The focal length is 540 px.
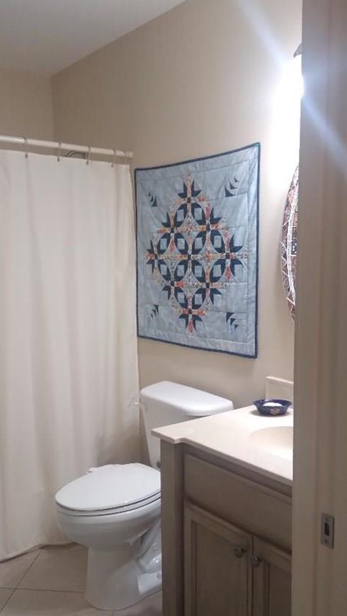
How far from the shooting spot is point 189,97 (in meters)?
2.20

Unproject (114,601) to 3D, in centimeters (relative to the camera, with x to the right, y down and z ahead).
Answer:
(-22, 109, 193)

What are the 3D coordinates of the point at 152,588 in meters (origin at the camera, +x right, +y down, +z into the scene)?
(-0.08, 1.09, 2.04)

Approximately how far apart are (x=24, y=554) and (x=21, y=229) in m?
1.42

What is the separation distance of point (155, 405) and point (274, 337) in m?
0.55

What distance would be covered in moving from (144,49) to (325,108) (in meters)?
1.80

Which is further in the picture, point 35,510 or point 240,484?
point 35,510

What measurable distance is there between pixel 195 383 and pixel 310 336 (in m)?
1.42

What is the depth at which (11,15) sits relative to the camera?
2.30 meters

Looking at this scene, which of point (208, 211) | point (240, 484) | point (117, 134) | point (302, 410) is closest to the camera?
point (302, 410)

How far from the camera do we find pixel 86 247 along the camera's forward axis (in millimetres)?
2404

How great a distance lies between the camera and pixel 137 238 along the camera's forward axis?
2.52m

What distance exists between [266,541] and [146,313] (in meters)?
1.35

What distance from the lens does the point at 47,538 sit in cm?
237

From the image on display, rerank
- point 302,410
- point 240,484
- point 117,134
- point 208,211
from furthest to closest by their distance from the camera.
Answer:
1. point 117,134
2. point 208,211
3. point 240,484
4. point 302,410

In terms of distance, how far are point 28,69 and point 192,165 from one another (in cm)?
132

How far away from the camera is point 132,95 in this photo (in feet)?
8.15

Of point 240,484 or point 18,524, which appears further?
point 18,524

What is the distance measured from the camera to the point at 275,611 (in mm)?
1317

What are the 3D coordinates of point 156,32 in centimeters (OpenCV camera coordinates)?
(-7, -116, 232)

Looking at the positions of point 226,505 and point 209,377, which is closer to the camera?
point 226,505

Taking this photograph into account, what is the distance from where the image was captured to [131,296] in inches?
100

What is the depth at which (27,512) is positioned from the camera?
233cm
